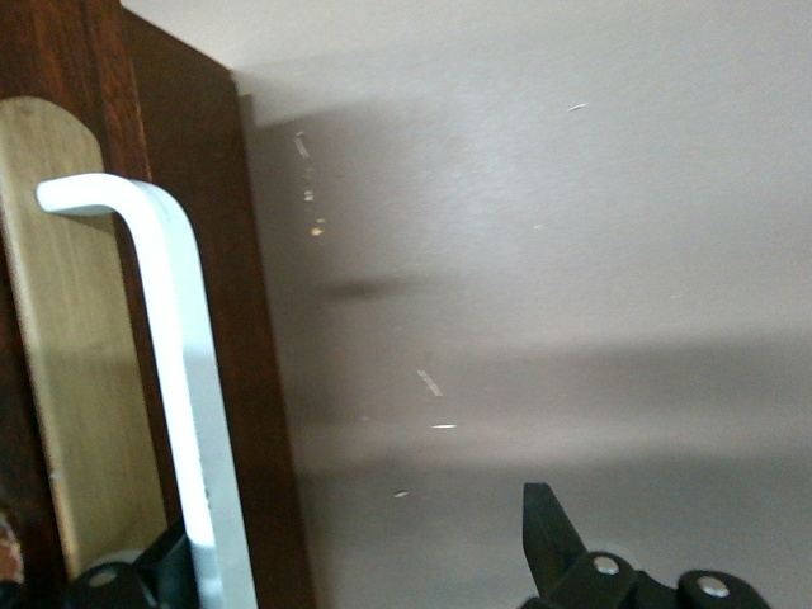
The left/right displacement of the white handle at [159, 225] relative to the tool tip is 5.0 cm to the left.
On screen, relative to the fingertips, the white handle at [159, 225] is higher.
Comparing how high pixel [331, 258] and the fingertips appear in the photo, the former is higher.
